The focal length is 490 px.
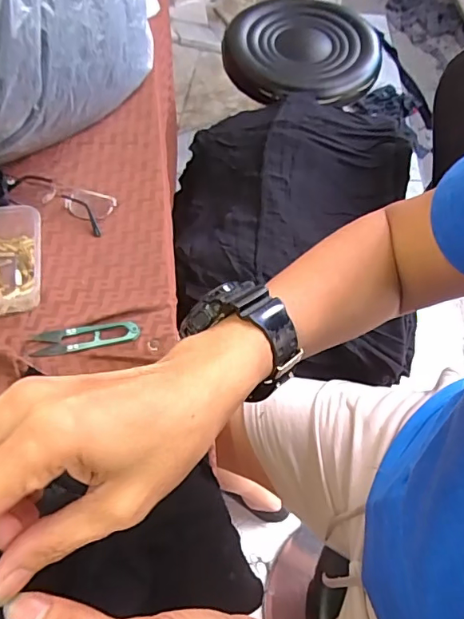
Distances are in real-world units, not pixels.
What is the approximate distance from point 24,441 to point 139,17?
2.086 ft

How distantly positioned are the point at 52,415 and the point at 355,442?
39.5 cm

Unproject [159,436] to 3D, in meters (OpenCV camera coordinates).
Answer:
(-0.030, 0.057, 0.212)

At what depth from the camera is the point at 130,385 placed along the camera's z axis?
0.22 meters

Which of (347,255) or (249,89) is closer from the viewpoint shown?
(347,255)

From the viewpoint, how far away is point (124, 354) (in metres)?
0.48

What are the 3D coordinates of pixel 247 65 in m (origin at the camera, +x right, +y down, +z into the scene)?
(0.037, -0.447, 0.976)

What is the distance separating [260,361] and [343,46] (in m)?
0.95

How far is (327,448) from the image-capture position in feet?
1.71

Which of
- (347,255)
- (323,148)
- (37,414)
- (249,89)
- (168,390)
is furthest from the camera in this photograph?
(249,89)

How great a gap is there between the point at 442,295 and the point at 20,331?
0.39m

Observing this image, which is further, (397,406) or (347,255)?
(397,406)

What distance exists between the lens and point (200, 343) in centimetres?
26.3

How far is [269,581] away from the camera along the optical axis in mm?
938

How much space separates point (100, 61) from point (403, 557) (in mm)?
601

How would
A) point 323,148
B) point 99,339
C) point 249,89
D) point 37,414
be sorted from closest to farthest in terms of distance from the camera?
point 37,414 < point 99,339 < point 323,148 < point 249,89

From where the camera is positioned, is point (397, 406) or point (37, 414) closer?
point (37, 414)

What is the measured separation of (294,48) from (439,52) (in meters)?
1.11

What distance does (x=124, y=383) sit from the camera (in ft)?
0.73

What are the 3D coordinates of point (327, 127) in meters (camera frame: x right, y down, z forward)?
(0.147, -0.264, 0.753)

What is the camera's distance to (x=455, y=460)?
0.30 m

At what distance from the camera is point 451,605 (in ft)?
0.98

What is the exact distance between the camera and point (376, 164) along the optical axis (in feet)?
2.33
